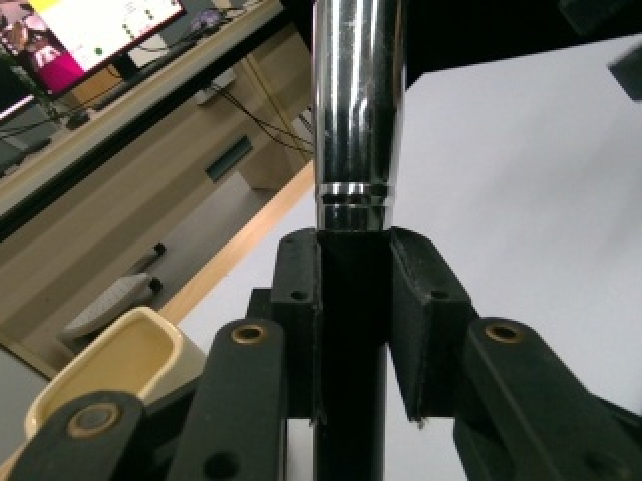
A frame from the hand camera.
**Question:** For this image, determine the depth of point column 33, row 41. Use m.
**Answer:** 1.42 meters

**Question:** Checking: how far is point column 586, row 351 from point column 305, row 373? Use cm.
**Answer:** 20 centimeters

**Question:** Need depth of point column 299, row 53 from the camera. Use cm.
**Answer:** 171 centimeters

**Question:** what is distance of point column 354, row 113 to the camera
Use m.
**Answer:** 0.09 meters

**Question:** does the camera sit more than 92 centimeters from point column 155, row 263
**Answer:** yes

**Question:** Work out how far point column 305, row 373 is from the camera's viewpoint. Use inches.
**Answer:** 3 inches

